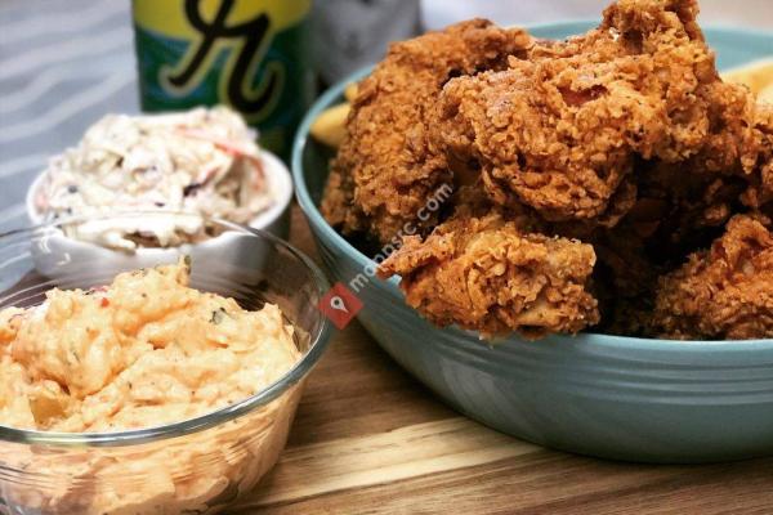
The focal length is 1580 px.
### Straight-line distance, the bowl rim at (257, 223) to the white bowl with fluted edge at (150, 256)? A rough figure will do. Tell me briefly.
Best guess: 5 centimeters.

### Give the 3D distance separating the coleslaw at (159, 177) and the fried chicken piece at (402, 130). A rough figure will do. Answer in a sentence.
I'd say 11 centimeters.

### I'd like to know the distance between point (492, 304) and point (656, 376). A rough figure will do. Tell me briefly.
Around 5 centimeters.

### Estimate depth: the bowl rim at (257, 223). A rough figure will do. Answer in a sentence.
The bowl rim at (257, 223) sits about 56 centimeters away.

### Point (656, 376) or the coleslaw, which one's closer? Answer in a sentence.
Point (656, 376) is closer to the camera.

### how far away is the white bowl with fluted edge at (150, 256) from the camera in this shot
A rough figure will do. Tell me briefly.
Close to 52 centimeters.

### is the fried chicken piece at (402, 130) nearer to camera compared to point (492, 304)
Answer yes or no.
no

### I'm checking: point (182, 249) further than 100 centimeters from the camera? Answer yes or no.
no

